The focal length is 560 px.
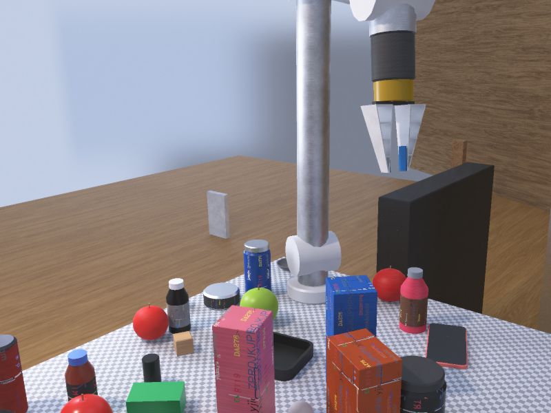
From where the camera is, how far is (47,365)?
3.494 feet

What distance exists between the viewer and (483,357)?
1.055m

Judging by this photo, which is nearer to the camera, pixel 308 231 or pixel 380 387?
pixel 380 387

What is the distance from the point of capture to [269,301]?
3.841 ft

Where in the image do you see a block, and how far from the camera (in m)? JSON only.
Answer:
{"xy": [156, 397], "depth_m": 0.895}

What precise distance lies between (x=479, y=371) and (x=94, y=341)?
757mm

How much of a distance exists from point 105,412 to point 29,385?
256mm

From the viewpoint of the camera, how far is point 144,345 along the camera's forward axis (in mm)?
1128

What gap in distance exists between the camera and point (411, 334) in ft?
3.765

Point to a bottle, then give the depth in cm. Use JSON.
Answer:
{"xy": [80, 375], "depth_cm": 89.2}

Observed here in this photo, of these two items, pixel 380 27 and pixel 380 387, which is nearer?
pixel 380 387

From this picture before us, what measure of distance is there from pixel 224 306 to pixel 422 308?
43.5 cm

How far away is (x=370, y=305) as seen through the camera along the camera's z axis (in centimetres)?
88.0

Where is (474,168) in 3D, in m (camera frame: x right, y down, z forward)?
(0.853, -0.161, 2.397)

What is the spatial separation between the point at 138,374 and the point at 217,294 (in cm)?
29.5

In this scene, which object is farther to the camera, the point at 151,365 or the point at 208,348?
the point at 208,348

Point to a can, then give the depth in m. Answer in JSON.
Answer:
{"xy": [221, 296], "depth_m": 1.264}

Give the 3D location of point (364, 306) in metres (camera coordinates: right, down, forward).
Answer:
(0.139, 0.158, 0.880)

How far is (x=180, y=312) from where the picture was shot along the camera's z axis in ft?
3.800

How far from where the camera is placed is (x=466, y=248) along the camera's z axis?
7.801 feet
